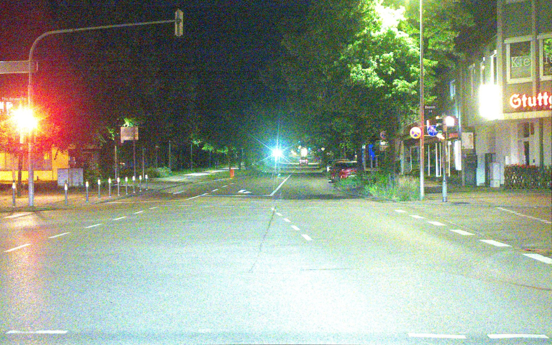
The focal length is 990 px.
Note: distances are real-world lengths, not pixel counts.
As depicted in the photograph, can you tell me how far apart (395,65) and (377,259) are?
2439 centimetres

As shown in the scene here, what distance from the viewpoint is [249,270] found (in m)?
13.5

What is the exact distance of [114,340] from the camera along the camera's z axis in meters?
8.19

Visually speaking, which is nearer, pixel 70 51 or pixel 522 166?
pixel 522 166

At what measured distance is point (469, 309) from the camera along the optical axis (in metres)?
10.0

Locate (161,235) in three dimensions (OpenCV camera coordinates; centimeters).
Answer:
(-224, 131, 1957)

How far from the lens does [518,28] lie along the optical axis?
40322 millimetres

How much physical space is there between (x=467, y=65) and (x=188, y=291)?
4226cm

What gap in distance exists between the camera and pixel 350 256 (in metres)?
15.6

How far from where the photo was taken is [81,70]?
5848 cm

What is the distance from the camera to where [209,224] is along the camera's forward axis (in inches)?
922

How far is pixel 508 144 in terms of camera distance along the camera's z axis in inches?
1898

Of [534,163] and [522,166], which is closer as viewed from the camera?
[522,166]

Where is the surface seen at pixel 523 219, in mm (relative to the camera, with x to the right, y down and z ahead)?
(6503, 1301, 25733)

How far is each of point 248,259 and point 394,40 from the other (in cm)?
2557

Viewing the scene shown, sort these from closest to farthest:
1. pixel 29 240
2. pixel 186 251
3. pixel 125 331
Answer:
1. pixel 125 331
2. pixel 186 251
3. pixel 29 240

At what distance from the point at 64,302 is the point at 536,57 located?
3264cm

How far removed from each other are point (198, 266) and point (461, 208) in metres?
17.9

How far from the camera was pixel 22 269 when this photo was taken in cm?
1338

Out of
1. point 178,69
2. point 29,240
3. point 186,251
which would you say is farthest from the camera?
point 178,69

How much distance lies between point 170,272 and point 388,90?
2755 centimetres

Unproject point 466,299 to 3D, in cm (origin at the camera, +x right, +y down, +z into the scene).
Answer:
(212, 142, 1082)

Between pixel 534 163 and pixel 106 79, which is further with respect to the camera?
pixel 106 79
